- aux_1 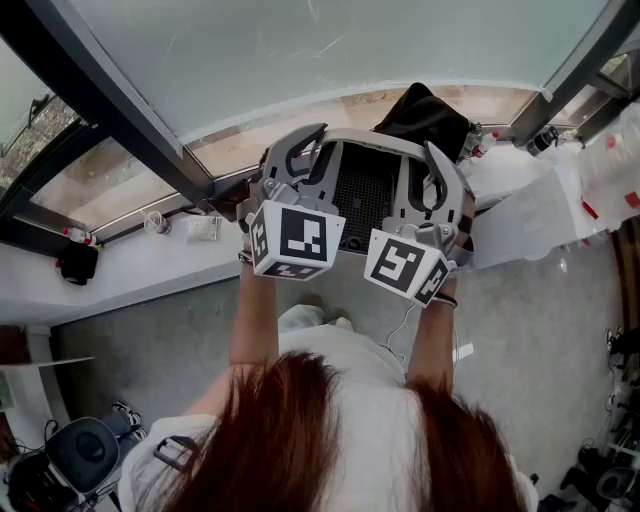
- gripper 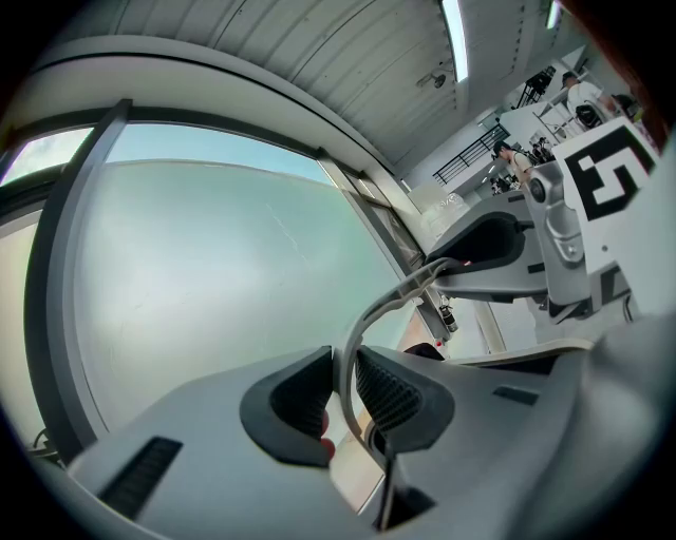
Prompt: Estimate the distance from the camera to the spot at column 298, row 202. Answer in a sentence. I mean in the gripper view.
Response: The range from the camera to the spot at column 298, row 202 is 85.2 cm.

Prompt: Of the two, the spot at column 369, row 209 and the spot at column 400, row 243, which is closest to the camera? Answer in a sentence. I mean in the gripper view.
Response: In the comparison between the spot at column 369, row 209 and the spot at column 400, row 243, the closer to the camera is the spot at column 369, row 209.

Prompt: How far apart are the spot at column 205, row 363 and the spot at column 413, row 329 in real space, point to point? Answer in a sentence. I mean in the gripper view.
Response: As the crow flies, the spot at column 205, row 363 to the spot at column 413, row 329 is 116.4 cm.

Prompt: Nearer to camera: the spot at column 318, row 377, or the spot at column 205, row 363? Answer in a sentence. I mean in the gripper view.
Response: Between the spot at column 318, row 377 and the spot at column 205, row 363, the lens is nearest to the spot at column 318, row 377.

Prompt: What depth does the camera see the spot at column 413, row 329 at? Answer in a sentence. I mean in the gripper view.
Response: The spot at column 413, row 329 is at a depth of 105.0 cm.

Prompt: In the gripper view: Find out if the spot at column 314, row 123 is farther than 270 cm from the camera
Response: Nope

